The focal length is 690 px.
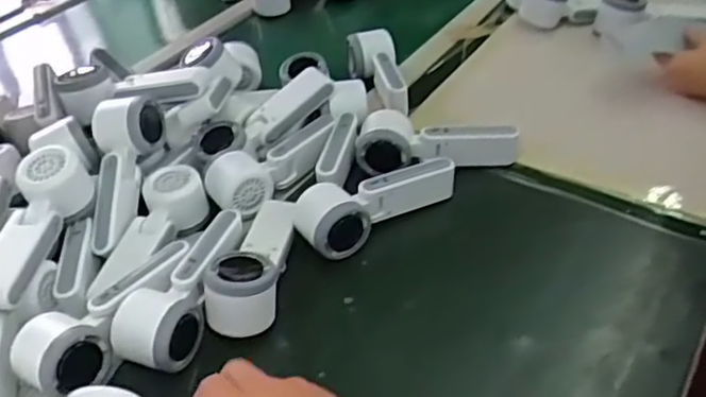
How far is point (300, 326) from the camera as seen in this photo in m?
0.60

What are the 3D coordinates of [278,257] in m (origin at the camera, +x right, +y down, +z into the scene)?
(-0.067, 0.053, 0.623)

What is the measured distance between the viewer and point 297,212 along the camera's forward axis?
2.152 ft

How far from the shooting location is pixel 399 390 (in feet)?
1.84

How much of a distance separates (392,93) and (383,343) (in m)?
0.32

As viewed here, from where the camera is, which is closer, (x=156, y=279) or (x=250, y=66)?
(x=156, y=279)

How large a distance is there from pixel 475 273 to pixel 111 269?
12.91 inches

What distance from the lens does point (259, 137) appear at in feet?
2.44

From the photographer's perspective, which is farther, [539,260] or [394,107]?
[394,107]

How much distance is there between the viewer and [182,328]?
0.55 metres

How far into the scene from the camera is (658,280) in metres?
0.56

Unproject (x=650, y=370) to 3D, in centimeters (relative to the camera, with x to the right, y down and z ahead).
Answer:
(22.3, 13.0, 52.0)

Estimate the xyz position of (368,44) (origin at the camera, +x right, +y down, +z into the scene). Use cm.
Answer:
(1.9, -19.4, 86.7)

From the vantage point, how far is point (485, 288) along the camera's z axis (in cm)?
60.4

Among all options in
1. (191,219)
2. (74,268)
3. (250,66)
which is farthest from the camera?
(250,66)

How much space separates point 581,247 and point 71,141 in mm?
495

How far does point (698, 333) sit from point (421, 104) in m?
0.42

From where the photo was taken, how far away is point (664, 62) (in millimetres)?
777

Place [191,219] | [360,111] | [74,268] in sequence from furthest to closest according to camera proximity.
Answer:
[360,111], [191,219], [74,268]

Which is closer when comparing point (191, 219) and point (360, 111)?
point (191, 219)

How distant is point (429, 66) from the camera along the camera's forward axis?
90.1cm

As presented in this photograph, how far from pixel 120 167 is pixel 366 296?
0.888 ft

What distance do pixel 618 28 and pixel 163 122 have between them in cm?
55.2
